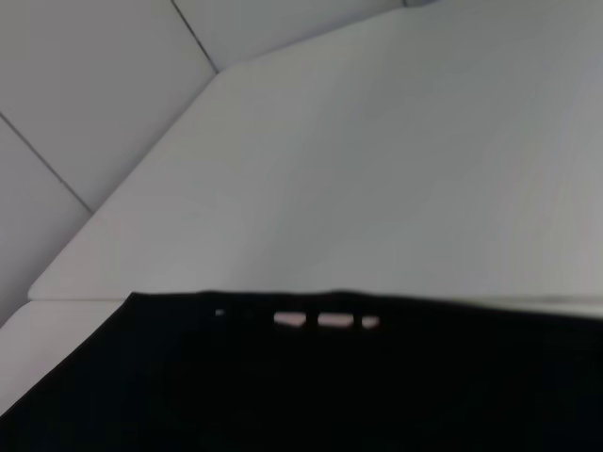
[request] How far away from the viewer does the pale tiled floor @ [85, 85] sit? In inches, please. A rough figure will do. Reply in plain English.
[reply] Along the camera's viewing axis, the pale tiled floor @ [85, 85] is 36 in out.
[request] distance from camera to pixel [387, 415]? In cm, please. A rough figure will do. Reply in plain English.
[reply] The estimated depth of pixel [387, 415] from the camera is 36 cm.
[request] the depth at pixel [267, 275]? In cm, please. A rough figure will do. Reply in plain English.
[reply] The camera sees pixel [267, 275] at a depth of 54 cm.
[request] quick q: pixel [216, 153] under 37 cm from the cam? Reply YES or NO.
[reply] NO
